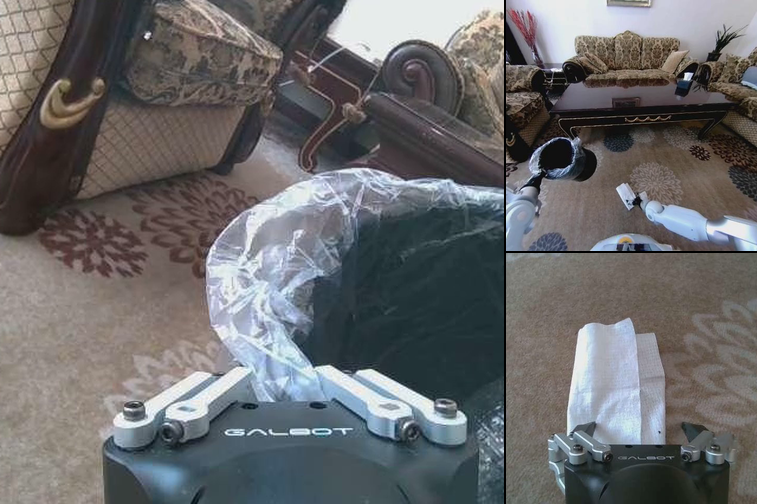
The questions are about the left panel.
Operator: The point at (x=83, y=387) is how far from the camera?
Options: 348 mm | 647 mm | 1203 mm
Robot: 647 mm
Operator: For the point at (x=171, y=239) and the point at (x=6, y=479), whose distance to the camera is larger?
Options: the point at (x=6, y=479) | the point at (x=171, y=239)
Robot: the point at (x=171, y=239)
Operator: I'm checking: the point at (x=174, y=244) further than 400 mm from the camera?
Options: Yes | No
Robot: Yes
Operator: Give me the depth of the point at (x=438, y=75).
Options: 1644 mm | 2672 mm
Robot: 1644 mm
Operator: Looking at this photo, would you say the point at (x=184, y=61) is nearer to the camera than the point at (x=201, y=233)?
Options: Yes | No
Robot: Yes
